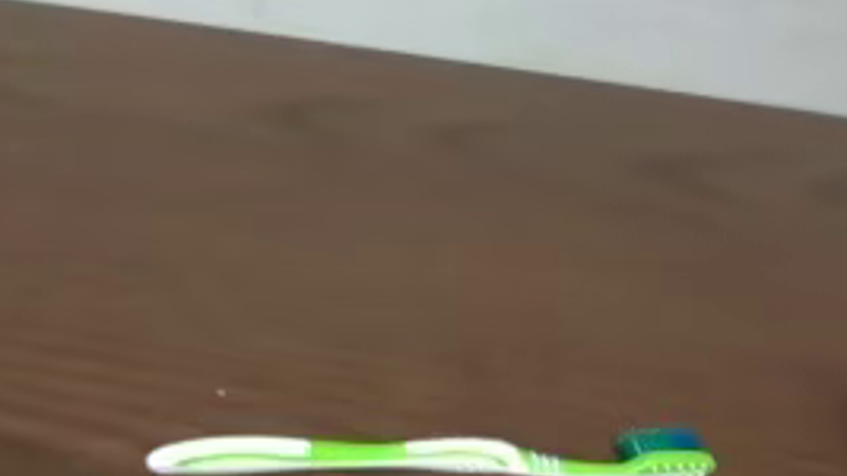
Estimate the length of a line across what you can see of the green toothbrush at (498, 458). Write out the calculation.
Real size ~ 18.9 cm
Edge pixels: (147, 458), (712, 458)
Apparent size = 712 - 147 = 565 px
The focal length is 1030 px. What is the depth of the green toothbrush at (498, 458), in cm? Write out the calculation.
Distance = focal length * real size / apparent size = 1030 * 18.9 / 565 = 34.5 cm
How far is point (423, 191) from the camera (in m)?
0.48
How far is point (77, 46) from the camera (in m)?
0.56
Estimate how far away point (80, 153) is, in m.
0.47
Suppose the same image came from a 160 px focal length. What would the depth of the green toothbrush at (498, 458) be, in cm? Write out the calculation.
Distance = focal length * real size / apparent size = 160 * 18.9 / 565 = 5.4 cm
